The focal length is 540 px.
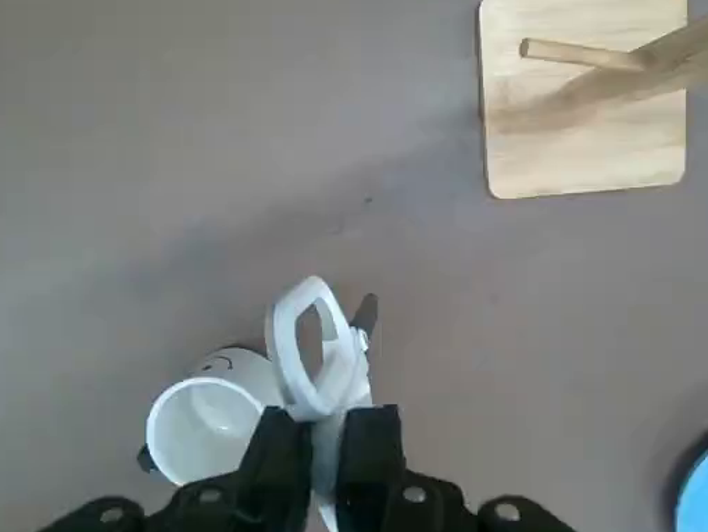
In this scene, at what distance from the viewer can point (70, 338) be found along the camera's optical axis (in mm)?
486

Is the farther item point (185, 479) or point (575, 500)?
point (575, 500)

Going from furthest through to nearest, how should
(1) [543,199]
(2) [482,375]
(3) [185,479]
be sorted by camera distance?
(2) [482,375], (1) [543,199], (3) [185,479]

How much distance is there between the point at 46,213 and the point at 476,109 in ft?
1.235

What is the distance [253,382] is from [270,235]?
12.4 centimetres

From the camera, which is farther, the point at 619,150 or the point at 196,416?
the point at 196,416

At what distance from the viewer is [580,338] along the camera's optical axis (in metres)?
0.462

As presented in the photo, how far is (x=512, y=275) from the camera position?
45.6 cm

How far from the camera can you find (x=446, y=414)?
0.480 m

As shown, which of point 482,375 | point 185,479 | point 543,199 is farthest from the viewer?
point 482,375

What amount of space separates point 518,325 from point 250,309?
0.234m

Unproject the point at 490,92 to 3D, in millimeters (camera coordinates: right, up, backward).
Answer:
(108, 137, -421)

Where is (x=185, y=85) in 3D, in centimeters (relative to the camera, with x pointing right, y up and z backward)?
(-13.9, 14.9, -44.3)

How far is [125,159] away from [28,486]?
32.7 cm

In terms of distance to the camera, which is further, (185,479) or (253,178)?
(253,178)

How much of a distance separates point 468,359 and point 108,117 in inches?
14.52

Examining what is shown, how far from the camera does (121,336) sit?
483 millimetres

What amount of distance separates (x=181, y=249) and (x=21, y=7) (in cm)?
23.2

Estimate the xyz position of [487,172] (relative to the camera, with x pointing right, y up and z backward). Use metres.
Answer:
(0.109, 0.075, -0.433)

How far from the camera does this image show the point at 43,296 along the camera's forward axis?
0.480 meters

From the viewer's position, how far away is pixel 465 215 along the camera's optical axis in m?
0.450

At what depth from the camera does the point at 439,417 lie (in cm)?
48.1

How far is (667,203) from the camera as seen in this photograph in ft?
1.441
